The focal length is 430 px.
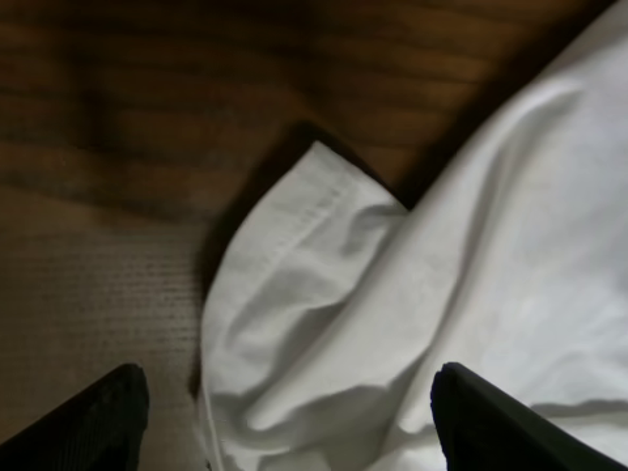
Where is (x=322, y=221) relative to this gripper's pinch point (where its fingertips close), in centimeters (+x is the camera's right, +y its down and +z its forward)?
(0.9, -3.9, 5.6)

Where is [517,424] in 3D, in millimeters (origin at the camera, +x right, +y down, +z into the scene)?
(31, 29, 67)

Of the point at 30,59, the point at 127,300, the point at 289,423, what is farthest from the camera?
the point at 289,423

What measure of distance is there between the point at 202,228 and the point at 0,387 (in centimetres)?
9.4

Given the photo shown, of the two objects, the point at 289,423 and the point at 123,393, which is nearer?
the point at 123,393

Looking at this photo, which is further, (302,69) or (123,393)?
(302,69)

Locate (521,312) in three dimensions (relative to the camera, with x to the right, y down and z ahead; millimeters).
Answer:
(84, 31, 177)

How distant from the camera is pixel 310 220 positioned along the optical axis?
15.0cm

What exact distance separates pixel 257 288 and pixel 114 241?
52mm

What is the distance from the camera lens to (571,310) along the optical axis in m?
0.192

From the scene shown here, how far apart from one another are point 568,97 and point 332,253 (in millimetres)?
96

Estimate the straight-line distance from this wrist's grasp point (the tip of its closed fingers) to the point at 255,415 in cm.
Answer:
8.2

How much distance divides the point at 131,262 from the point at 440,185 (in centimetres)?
11.1

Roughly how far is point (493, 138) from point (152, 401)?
160mm

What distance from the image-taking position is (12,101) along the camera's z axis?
0.120 m

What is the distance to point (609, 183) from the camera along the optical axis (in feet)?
0.546

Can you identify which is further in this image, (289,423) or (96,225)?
(289,423)

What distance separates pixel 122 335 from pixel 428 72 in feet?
0.473

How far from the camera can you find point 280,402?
0.164m

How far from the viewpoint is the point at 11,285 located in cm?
13.6

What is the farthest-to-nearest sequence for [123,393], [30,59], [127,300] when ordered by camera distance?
1. [127,300]
2. [30,59]
3. [123,393]

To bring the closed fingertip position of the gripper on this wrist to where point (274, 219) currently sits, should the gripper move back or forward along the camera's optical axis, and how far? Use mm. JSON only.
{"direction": "forward", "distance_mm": 50}

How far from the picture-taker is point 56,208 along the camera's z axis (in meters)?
0.133

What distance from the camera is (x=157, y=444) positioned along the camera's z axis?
17.0cm

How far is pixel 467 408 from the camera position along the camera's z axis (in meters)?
0.081

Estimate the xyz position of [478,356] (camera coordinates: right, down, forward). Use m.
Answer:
(0.068, 0.050, 0.180)

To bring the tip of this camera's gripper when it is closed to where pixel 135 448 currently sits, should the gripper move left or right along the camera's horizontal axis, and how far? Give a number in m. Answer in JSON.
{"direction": "left", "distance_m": 0.032}
